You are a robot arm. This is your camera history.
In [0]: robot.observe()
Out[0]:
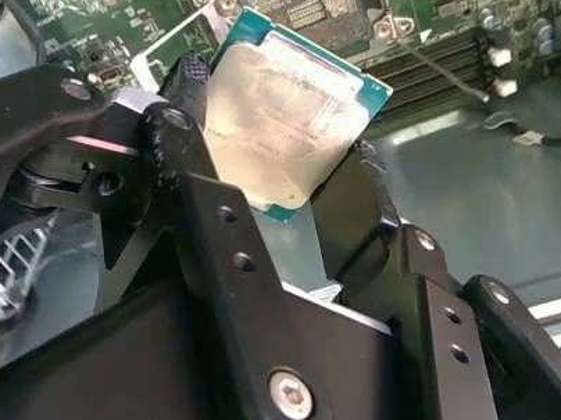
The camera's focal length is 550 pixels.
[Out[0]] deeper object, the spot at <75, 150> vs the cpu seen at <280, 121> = cpu seen at <280, 121>
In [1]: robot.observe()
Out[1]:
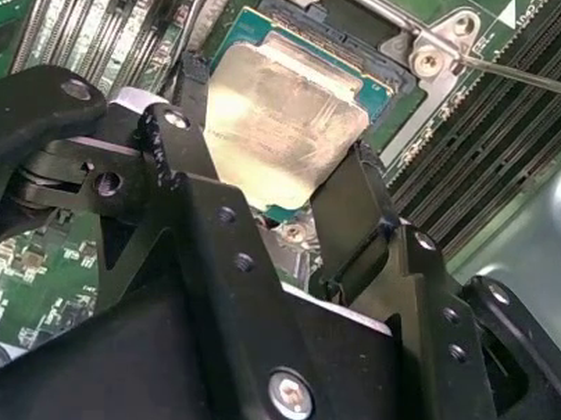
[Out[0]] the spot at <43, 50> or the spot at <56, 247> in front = spot at <43, 50>
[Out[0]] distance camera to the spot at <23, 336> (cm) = 32
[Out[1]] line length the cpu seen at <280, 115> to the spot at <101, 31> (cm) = 5
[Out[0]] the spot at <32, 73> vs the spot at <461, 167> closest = spot at <32, 73>
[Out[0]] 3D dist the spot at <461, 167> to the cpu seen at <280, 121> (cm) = 19
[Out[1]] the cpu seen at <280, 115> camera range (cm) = 14
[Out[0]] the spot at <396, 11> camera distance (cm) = 29
